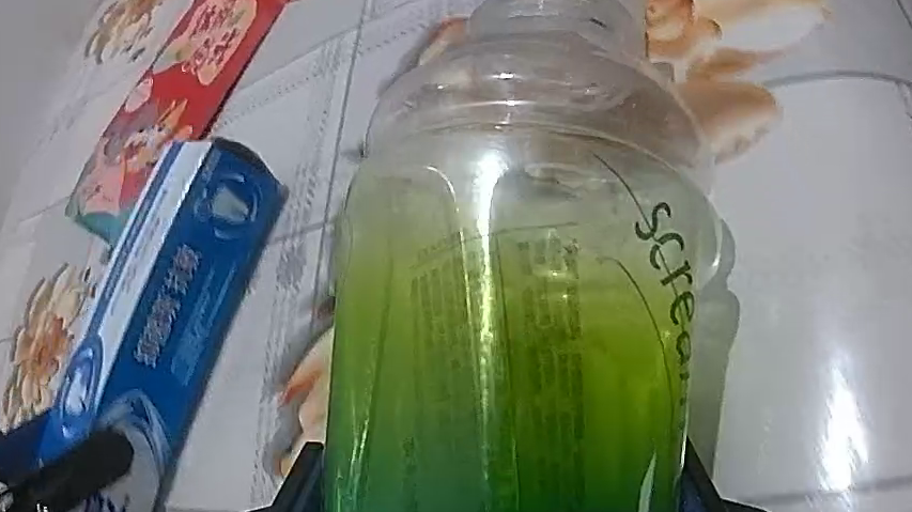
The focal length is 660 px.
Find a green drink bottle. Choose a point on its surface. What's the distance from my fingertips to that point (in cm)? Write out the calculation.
Where the fingertips would meet: pixel (494, 475), depth ≈ 12.9 cm
Green drink bottle: pixel (509, 400), depth ≈ 8.5 cm
Forward = object depth − fingertip depth = 8.5 − 12.9 = -4.4 cm
Right of the fingertips ≈ 0.2 cm
Down from the fingertips ≈ -2.3 cm
Distance = √(forward² + right² + down²) = √((-4.4)² + 0.2² + (-2.3)²) = 5.0 cm
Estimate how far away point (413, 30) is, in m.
0.23
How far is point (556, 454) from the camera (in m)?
0.08
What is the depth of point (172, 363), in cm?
20.9
